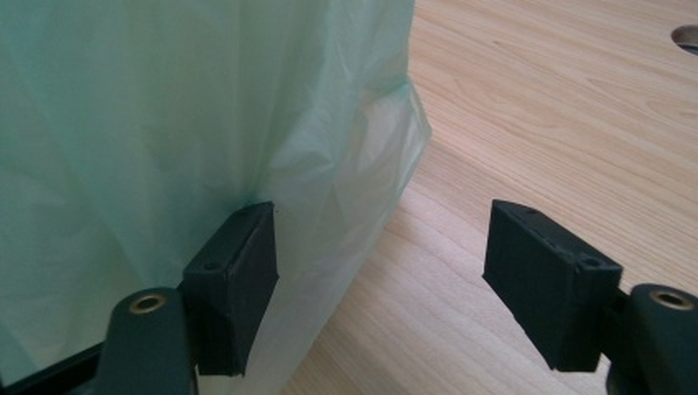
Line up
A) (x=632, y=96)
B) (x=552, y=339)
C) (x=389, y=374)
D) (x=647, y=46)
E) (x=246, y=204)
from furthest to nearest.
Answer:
(x=647, y=46) > (x=632, y=96) > (x=389, y=374) > (x=246, y=204) > (x=552, y=339)

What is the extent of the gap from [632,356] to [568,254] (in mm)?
19

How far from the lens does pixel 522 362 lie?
147 mm

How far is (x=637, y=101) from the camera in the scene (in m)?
0.235

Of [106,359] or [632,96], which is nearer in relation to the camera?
[106,359]

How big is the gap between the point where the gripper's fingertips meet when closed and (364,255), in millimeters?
69

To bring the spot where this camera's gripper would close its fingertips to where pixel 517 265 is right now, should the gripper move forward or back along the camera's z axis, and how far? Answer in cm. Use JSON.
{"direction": "back", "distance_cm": 2.6}

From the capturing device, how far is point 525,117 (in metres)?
0.232

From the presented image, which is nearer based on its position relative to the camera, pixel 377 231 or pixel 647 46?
pixel 377 231

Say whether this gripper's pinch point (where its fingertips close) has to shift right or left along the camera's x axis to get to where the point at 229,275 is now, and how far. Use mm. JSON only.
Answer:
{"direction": "left", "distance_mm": 31}

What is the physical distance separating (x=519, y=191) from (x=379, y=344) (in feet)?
0.375

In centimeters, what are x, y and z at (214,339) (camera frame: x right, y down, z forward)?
(-2.5, 2.7, 6.8)

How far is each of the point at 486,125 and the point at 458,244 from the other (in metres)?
0.092

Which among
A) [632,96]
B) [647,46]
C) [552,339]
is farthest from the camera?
[647,46]

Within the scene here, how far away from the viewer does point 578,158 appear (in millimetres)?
209

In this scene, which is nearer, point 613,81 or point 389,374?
point 389,374

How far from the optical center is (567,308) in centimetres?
7.0

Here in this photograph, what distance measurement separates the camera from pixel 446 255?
178 millimetres

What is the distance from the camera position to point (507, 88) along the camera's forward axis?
250mm

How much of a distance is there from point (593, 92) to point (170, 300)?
28.3cm

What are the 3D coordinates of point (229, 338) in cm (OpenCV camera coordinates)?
(-2.3, 2.7, 6.8)

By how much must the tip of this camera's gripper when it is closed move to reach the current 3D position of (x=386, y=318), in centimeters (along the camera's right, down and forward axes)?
(0.8, 4.6, 4.9)

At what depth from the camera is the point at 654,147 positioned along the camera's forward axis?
211mm

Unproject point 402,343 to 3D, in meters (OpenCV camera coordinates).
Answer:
(0.024, 0.063, 0.154)

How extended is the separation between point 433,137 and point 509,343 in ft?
0.413

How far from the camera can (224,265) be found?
6.8 centimetres

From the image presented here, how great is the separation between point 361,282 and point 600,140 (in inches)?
6.76
